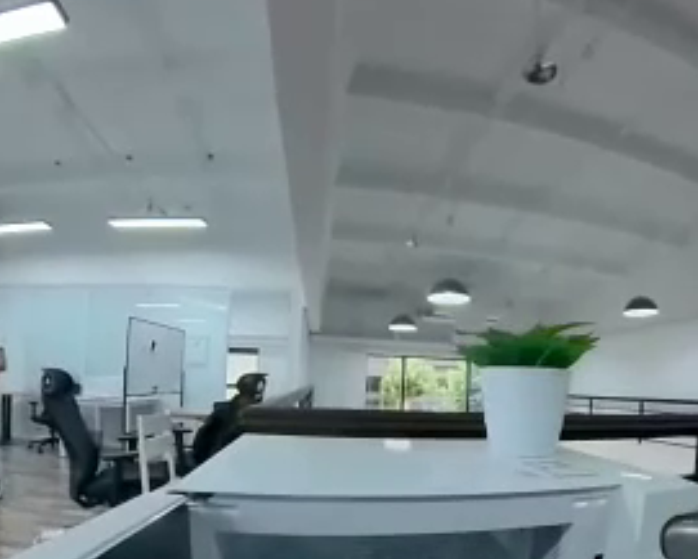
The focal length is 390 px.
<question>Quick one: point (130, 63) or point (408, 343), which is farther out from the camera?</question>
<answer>I think point (408, 343).</answer>
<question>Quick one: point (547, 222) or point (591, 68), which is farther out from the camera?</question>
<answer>I think point (547, 222).</answer>
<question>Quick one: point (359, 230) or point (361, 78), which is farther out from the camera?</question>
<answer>I think point (359, 230).</answer>
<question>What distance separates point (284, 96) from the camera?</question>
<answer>Looks like 1.59 m.</answer>
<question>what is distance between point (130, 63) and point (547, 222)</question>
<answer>Around 5.58 m.</answer>
